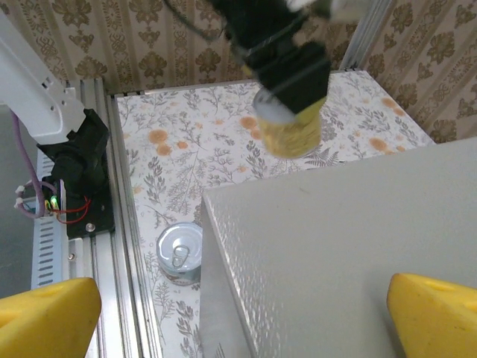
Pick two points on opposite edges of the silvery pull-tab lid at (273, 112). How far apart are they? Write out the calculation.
Actual size ~ 4.0 cm
Endpoints: (255, 96), (285, 123)
Size in the image = sqrt((285 - 255)**2 + (123 - 96)**2) = 40 px
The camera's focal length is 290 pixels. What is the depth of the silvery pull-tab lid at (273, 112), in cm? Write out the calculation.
Distance from the camera = focal length * actual size / size in the image = 290 * 4.0 / 40 = 29.0 cm
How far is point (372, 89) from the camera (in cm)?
80.7
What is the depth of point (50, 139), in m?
0.378
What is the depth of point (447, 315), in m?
0.068
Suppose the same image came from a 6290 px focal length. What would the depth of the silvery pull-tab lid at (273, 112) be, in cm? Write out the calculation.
Distance from the camera = focal length * actual size / size in the image = 6290 * 4.0 / 40 = 629.0 cm
